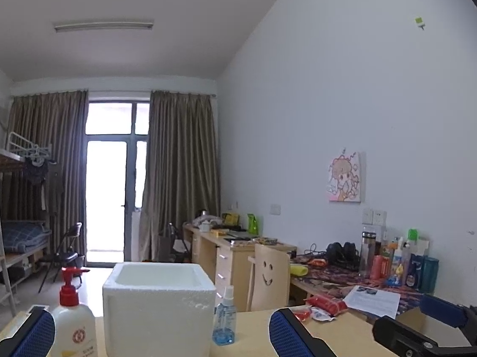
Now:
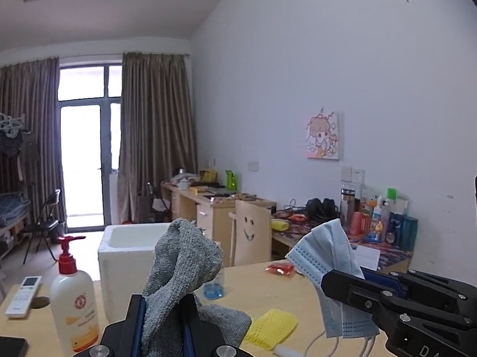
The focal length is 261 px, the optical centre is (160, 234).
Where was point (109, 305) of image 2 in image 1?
[111, 344]
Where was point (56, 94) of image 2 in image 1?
[84, 127]
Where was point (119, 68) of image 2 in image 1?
[147, 105]
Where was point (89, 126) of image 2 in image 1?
[115, 162]
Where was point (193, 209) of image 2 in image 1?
[213, 252]
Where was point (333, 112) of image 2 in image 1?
[355, 152]
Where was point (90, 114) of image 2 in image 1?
[116, 150]
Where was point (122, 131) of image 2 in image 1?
[147, 169]
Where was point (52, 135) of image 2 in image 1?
[77, 168]
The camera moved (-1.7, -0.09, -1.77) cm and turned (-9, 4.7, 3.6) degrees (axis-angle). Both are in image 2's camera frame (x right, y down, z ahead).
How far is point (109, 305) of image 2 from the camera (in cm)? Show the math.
Match in image 1: (111, 344)
Lens distortion: too large to triangulate
Estimated depth ≈ 41.1 cm
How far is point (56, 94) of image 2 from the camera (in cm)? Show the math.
Match in image 1: (84, 127)
Lens distortion: too large to triangulate
Estimated depth ≈ 312.4 cm
